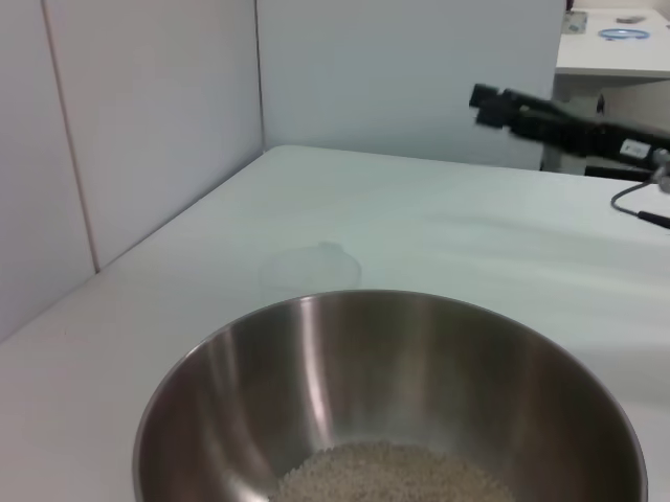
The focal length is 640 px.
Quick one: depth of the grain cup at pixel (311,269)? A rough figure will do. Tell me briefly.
Around 60 cm.
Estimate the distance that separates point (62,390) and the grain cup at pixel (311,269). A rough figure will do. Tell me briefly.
Looks like 24 cm.
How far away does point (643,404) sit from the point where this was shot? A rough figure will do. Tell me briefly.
I'd estimate 43 cm.
